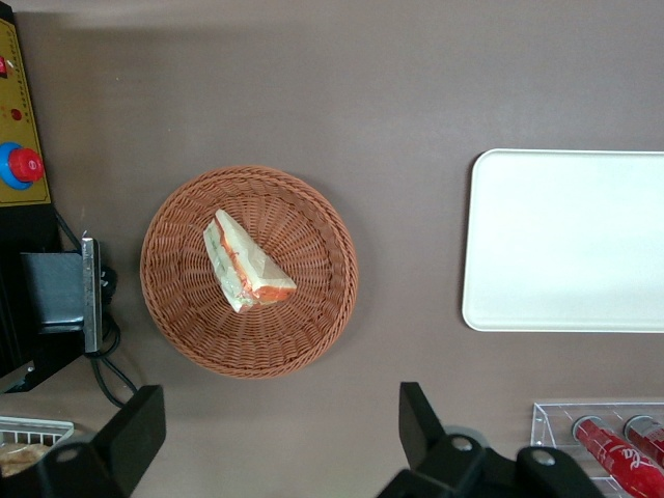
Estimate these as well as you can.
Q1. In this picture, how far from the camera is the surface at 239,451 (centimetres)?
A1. It's about 65.4 centimetres away.

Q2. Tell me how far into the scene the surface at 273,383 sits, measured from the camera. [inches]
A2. The camera is 24.8 inches from the surface at 273,383.

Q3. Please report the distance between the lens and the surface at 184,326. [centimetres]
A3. Approximately 57.2 centimetres.

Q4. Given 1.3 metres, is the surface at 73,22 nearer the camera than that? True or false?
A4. True.

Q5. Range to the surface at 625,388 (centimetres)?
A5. Its depth is about 62.8 centimetres.

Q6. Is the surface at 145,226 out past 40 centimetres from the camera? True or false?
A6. True.

